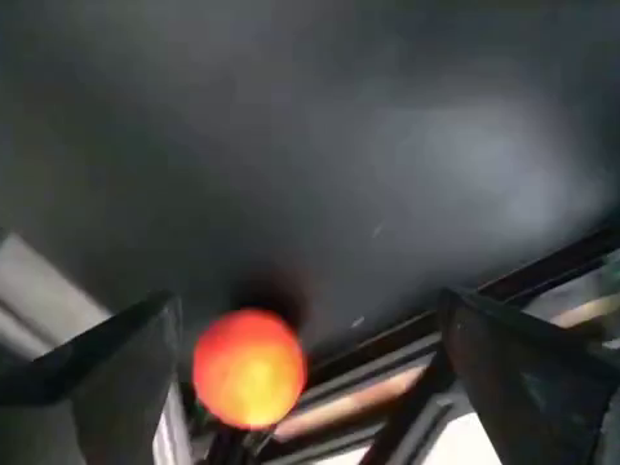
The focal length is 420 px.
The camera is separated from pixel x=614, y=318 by 10.1 in.
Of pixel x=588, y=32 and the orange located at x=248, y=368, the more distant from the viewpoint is the orange located at x=248, y=368.
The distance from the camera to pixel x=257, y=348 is 10.6 in.
